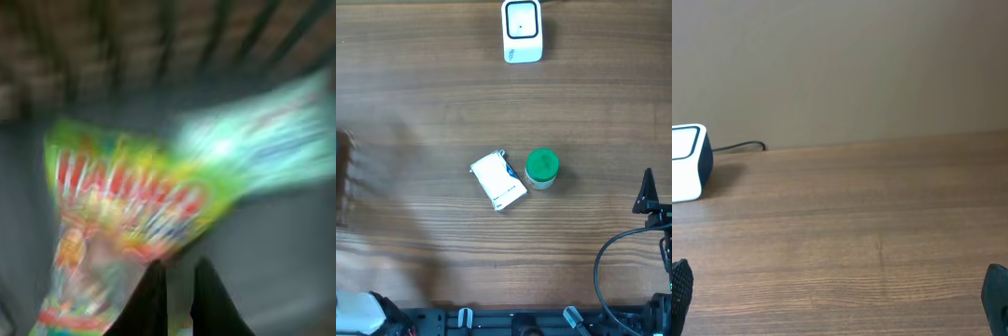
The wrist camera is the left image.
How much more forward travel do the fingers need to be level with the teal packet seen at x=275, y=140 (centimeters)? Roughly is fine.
roughly 15cm
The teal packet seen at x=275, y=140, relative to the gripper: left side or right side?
right
